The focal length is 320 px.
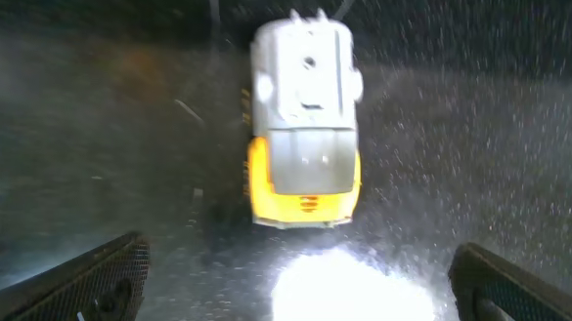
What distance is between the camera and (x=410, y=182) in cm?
20.4

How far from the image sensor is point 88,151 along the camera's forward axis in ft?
0.619

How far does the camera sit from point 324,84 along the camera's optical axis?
131 mm

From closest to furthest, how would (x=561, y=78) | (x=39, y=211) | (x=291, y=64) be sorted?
(x=291, y=64), (x=39, y=211), (x=561, y=78)

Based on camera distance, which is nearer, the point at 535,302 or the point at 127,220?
the point at 535,302

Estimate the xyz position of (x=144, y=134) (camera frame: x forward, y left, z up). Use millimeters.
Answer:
(193, 86, 16)

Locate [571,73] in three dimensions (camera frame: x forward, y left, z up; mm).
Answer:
(223, -202, 61)

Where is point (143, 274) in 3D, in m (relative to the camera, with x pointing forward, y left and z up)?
(0.098, 0.044, -0.036)

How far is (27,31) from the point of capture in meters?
0.192

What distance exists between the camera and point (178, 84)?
0.647ft

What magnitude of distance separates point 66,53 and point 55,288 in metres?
0.181

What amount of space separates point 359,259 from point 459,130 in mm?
108

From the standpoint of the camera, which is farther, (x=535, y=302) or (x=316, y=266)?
(x=316, y=266)

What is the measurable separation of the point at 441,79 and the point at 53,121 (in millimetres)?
248

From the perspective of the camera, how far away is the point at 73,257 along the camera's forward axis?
18.2 cm

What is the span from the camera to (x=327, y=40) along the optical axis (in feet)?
0.435

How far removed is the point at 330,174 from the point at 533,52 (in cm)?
19.6

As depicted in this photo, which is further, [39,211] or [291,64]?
[39,211]

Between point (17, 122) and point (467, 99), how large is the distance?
0.936 ft

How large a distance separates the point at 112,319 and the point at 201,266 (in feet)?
0.345

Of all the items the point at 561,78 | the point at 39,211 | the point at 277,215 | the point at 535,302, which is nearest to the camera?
the point at 535,302

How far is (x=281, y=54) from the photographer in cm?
13.2

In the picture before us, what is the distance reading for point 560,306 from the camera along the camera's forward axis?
61 mm
